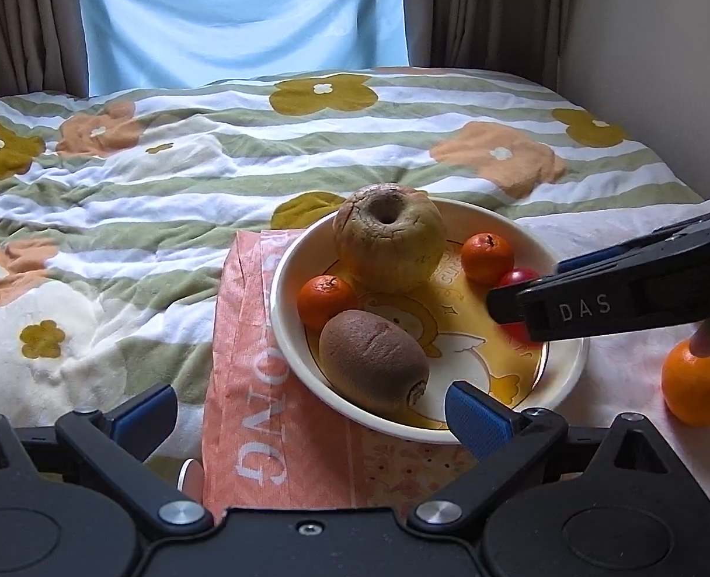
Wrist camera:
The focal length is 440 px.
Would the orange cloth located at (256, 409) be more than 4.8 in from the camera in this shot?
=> yes
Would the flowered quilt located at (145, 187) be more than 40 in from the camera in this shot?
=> no
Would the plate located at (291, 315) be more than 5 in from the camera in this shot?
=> yes
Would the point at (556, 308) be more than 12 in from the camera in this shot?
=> no
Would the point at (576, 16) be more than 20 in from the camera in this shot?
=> yes
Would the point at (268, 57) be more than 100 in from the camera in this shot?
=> no
